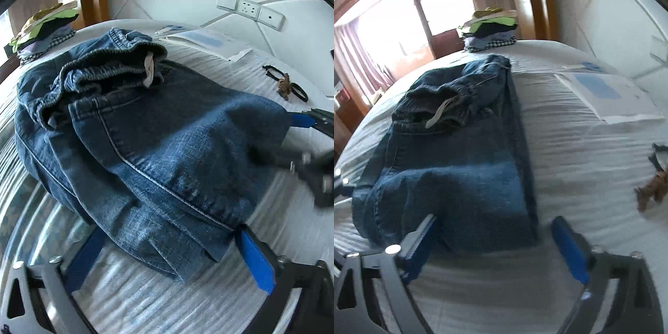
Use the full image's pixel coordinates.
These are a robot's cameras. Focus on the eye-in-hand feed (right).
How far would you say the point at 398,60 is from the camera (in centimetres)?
268.9

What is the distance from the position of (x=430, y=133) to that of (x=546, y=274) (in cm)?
18.8

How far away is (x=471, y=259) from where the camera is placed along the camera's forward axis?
10.9 centimetres

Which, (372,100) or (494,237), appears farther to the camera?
(372,100)

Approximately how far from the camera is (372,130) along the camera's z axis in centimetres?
29.8

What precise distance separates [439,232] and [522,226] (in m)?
0.059

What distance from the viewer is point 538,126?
0.623 ft

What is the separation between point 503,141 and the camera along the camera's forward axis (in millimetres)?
155

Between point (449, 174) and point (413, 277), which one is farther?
point (449, 174)

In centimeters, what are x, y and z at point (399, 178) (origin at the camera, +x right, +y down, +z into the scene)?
(-9.2, 1.0, 12.2)

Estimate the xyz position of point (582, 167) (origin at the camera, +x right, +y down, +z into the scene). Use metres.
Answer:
(0.083, 0.000, 0.145)

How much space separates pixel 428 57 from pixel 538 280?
4.250 m

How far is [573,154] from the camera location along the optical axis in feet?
0.513

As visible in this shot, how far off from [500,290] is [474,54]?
740 millimetres

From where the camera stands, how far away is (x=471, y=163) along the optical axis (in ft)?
0.474

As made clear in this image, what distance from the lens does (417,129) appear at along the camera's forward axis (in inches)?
6.79

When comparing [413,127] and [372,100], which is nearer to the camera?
[413,127]
